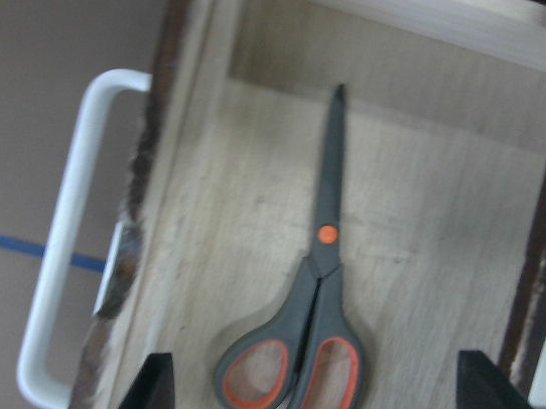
**Given 10 cm, is the point at 241,240 nearer the camera than that?
A: Yes B: No**
B

**The point at 10,100 or the point at 287,203: which one is farther away from the camera?
A: the point at 287,203 B: the point at 10,100**
B

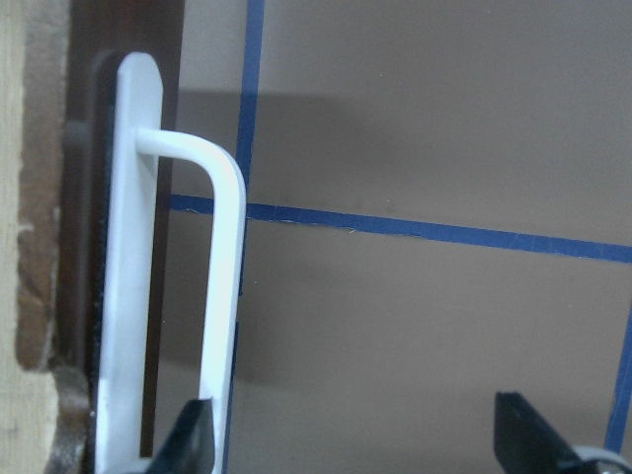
**Given 10 cm, is the point at 573,277 nearer the camera than that?
A: No B: Yes**
A

**The point at 6,206 or the point at 541,302: which one is farther away from the camera?
A: the point at 541,302 B: the point at 6,206**
A

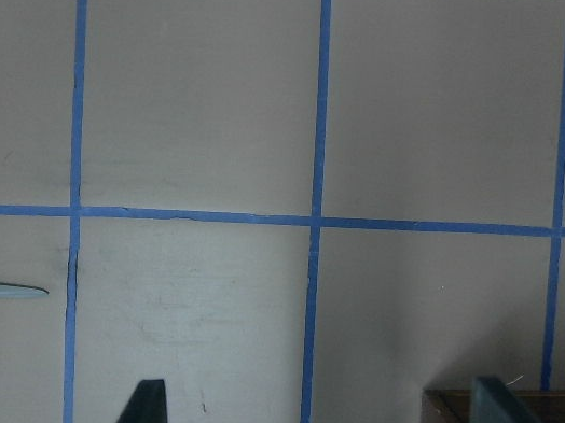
**Given 70 cm, is the point at 517,201 nearer the camera than that?
A: No B: Yes**
B

